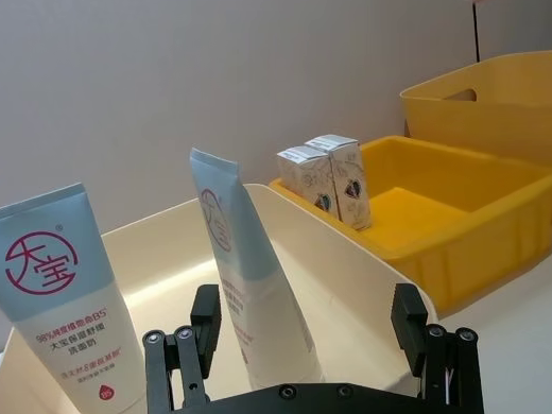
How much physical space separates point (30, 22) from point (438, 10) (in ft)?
1.496

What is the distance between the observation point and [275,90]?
1.576 ft

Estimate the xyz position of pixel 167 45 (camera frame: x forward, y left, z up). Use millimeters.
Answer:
(427, 109, 162)

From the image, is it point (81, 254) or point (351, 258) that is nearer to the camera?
point (81, 254)

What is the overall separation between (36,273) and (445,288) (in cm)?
27.7

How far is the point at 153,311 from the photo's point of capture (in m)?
0.435

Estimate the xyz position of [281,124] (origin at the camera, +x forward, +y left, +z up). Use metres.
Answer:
(0.494, -0.007, 0.096)

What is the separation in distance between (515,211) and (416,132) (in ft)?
0.746

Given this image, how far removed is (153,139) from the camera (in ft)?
1.473

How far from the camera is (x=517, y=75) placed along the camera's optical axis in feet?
1.836

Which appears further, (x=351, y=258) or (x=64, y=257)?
(x=351, y=258)

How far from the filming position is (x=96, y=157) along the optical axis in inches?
17.06

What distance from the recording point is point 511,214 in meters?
0.303

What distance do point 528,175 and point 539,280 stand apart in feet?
0.295

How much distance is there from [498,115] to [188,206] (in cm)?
32.9

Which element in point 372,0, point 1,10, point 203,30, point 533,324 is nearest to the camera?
point 533,324

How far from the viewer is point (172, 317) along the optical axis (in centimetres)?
41.7

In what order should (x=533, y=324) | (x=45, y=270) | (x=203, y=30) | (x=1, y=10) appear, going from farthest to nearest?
(x=203, y=30) > (x=1, y=10) > (x=533, y=324) > (x=45, y=270)

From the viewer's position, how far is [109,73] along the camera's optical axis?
416 mm

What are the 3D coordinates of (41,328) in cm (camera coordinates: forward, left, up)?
(25.3, 14.1, -7.3)

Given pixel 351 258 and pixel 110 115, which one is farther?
pixel 110 115

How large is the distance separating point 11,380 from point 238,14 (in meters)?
0.383

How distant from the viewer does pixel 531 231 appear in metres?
0.328
